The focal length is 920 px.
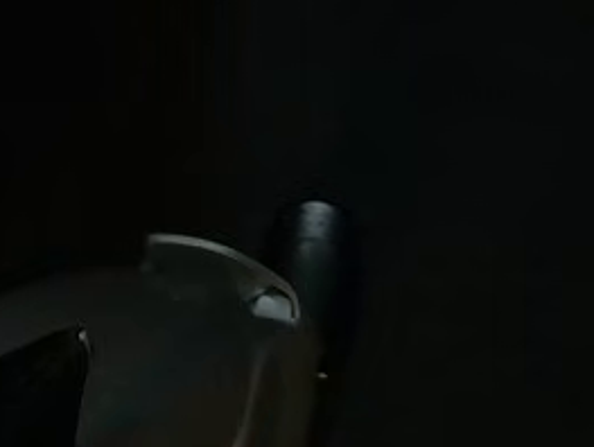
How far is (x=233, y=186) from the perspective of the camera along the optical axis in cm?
60.1

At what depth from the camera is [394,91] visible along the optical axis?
0.590 metres

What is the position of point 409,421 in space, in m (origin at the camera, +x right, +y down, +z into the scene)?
(0.077, 0.134, 0.615)

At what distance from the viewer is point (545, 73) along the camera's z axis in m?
0.585

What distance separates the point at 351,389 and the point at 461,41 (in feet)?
0.796

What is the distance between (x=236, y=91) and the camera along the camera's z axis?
59.2cm

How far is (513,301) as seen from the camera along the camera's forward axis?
0.603m

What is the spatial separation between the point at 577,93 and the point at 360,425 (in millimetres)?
263

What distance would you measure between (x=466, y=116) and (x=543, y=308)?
13.7 cm

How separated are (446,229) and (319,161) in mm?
95

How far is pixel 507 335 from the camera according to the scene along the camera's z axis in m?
0.606

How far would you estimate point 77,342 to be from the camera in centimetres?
10.6

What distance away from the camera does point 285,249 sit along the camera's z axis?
599 mm

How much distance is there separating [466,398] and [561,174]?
0.162 meters

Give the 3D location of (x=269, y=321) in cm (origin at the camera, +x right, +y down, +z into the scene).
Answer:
(-1.0, 3.6, 32.7)

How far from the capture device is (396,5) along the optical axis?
22.94 inches

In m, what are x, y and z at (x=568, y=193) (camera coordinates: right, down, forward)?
(0.178, -0.020, 0.593)

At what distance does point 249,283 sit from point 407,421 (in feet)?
1.015
